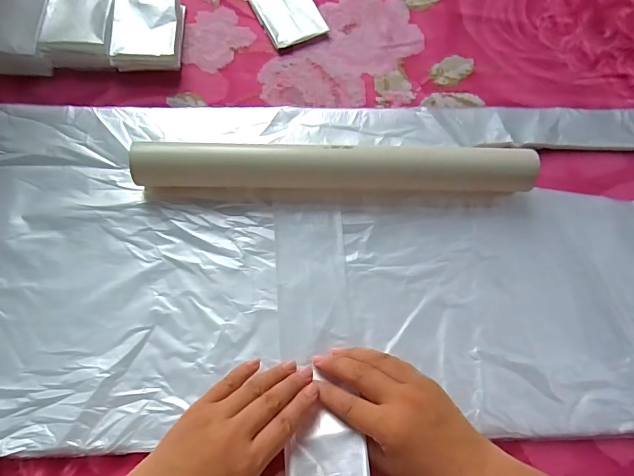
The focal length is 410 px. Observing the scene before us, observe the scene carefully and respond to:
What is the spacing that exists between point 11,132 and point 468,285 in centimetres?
44.8

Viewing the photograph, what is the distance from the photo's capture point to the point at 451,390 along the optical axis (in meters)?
0.343

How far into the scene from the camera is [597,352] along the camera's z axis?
36.0cm

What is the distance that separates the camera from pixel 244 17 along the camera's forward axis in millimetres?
458

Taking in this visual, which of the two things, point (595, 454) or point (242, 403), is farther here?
point (595, 454)

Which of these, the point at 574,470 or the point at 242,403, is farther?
the point at 574,470

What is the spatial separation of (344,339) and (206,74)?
304 millimetres

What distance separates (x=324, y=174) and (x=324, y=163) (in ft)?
0.035

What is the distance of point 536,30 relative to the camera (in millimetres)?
480

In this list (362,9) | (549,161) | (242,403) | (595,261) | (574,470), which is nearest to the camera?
(242,403)

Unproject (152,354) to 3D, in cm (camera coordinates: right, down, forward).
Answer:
(-13.7, 9.7, 33.6)

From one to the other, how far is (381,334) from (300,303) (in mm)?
75

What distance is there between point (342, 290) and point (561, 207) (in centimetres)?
22.1

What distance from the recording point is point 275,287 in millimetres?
360

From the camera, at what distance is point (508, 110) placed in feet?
1.431

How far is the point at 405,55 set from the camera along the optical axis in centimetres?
46.0

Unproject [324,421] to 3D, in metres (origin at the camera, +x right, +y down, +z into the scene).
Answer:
(0.006, 0.144, 0.318)

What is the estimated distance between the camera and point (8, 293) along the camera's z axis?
0.339 m

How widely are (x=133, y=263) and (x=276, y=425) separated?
18.7 cm

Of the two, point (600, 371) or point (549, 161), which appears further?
point (549, 161)

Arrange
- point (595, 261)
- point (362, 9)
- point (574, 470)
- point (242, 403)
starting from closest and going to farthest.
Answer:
point (242, 403) < point (574, 470) < point (595, 261) < point (362, 9)

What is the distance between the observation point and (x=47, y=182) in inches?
14.63

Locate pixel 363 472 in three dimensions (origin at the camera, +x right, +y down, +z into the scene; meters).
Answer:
(0.033, 0.168, 0.292)
